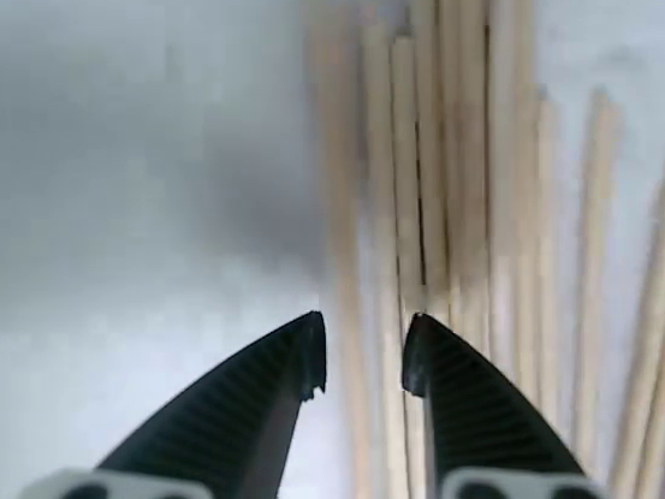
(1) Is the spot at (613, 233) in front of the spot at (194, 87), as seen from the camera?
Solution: nope
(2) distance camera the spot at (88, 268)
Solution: The spot at (88, 268) sits about 0.133 metres away.
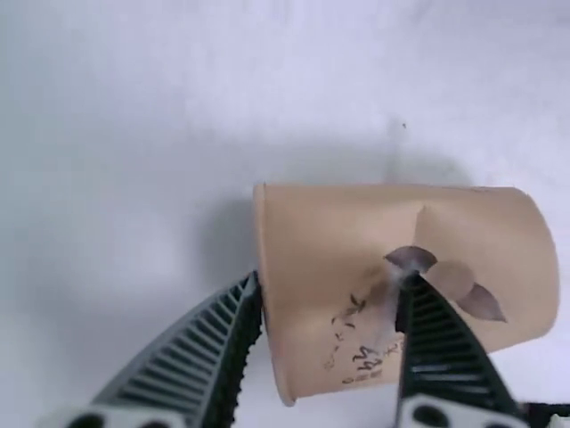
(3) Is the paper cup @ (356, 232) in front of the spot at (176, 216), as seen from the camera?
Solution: yep
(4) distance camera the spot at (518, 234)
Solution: The spot at (518, 234) sits about 0.132 metres away.
